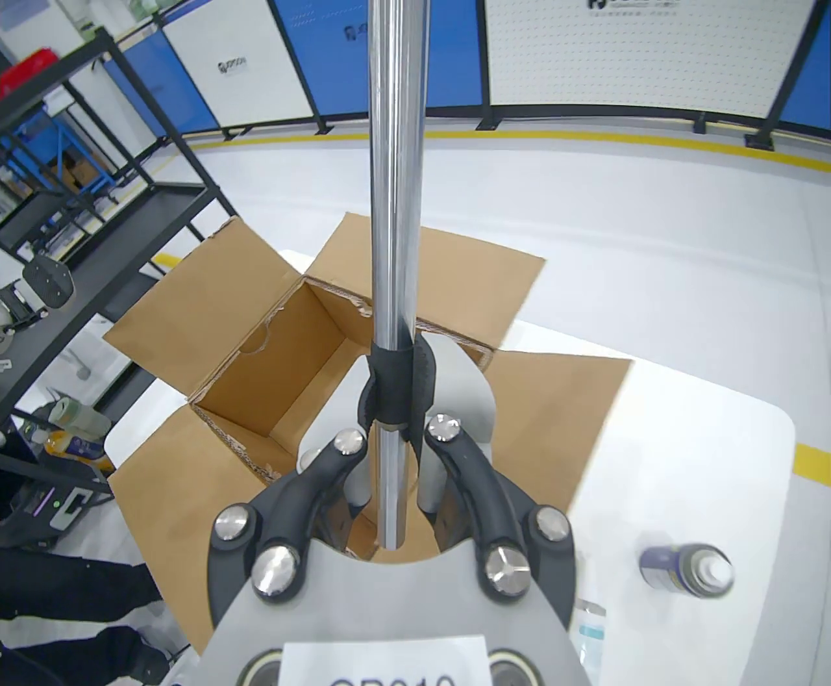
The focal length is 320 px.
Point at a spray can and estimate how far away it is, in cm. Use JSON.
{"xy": [699, 570], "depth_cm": 22.9}
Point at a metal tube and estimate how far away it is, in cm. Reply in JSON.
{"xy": [399, 39], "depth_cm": 7.4}
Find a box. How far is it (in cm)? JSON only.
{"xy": [255, 339], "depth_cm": 43.1}
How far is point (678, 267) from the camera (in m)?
1.232
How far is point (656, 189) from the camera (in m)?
1.466
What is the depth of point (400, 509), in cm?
15.1
